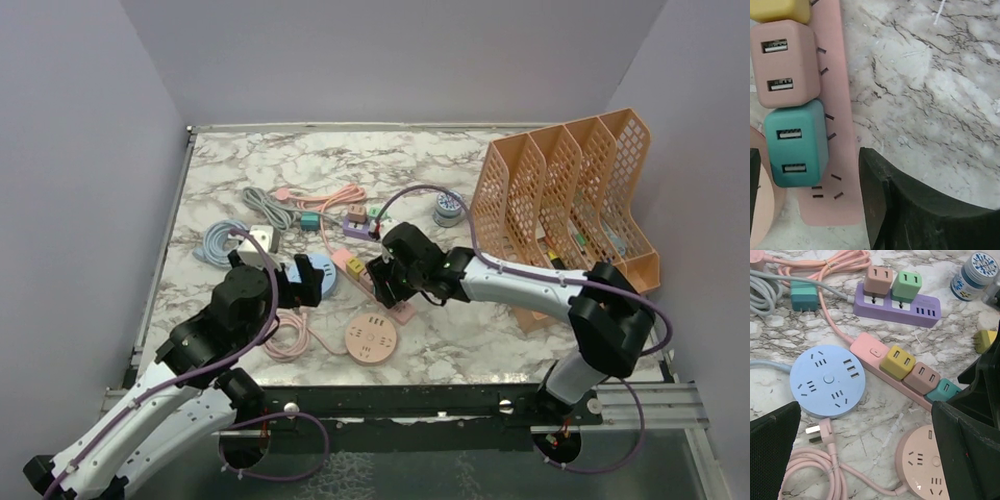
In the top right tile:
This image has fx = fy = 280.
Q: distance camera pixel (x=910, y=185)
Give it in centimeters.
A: Close to 9.6 centimeters.
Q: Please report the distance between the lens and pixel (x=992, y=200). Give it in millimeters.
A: Looks like 223 millimeters.
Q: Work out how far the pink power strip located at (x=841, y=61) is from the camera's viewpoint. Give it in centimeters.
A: Somewhere near 16.7 centimeters.
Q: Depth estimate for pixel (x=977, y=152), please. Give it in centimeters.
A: About 21.4 centimeters.
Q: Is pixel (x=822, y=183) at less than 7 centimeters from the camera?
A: No.
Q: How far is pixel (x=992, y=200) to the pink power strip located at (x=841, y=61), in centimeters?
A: That's roughly 15.3 centimeters.
